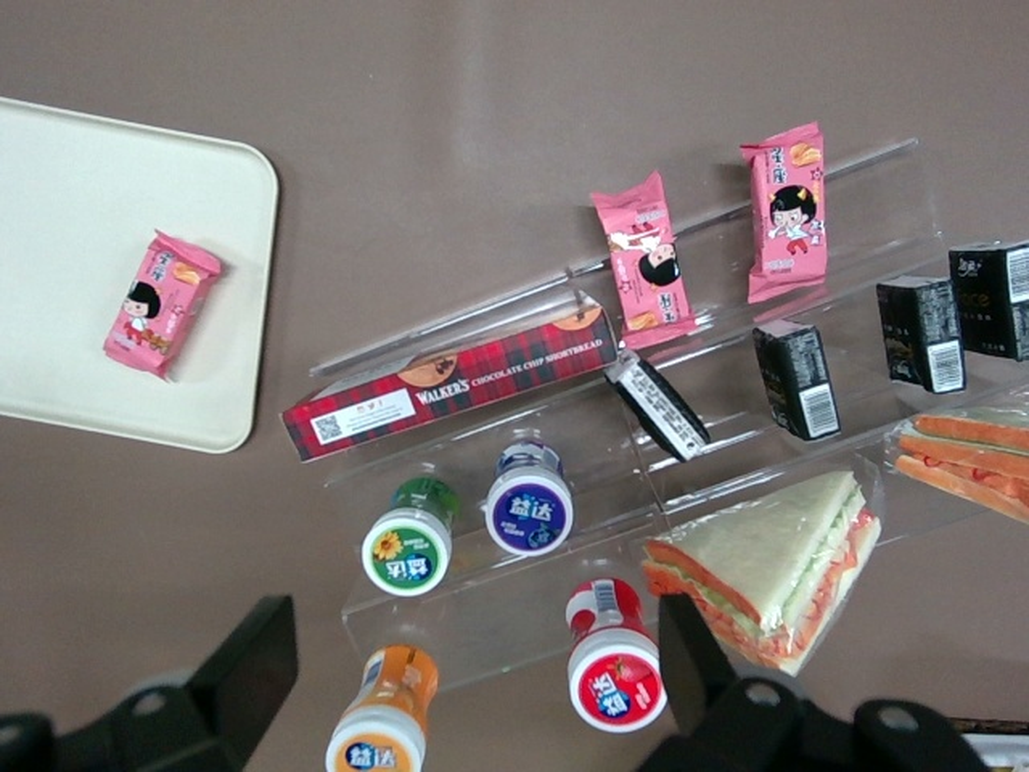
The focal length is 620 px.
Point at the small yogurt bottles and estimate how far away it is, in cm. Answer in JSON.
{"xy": [611, 674], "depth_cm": 33.3}
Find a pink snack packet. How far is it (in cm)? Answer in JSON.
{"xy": [159, 301], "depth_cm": 49.9}
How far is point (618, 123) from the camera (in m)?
0.501
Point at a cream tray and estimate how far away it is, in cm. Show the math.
Position in the image: (65, 348)
Opposite edges: (107, 433), (142, 126)
Size in pixels = sqrt((142 - 107)**2 + (433 - 126)**2) = 309 px
True size ~ 26.8 cm
Distance = focal length * true size / size in pixels = 620 * 26.8 / 309 = 53.8 cm
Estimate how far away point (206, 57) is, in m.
0.498
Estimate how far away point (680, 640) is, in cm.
11.5
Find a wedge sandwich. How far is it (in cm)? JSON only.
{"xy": [774, 565], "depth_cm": 32.4}
